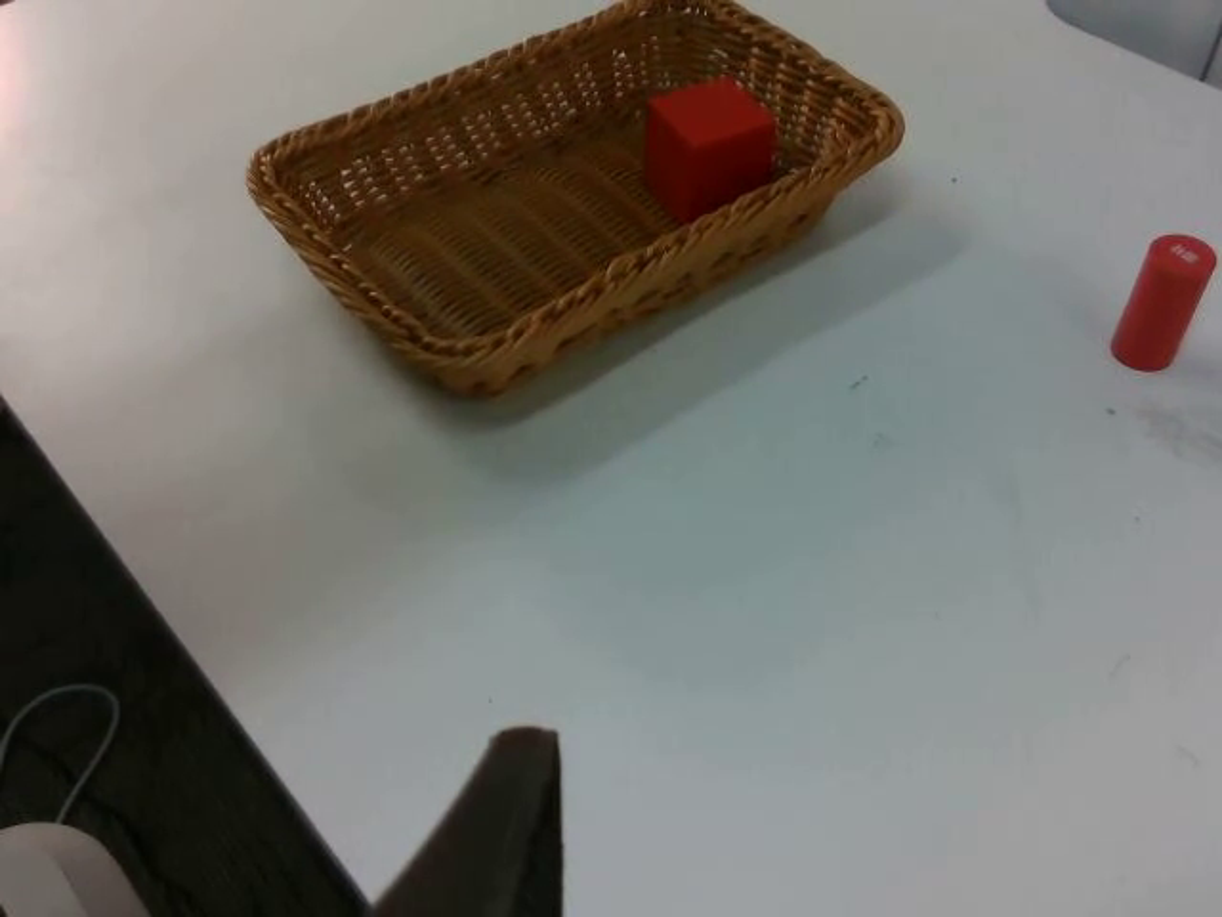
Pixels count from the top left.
### how long the cylinder @ (1163, 302) is?
[A] 6.6 cm
[B] 13.2 cm
[C] 9.3 cm
[A] 6.6 cm

### Can I get the width of the cylinder @ (1163, 302)?
[A] 2.7 cm
[B] 4.7 cm
[A] 2.7 cm

### Of the basket @ (476, 354) and the cube @ (709, 144), which lies nearer to the camera?
[A] the cube
[B] the basket
[B] the basket

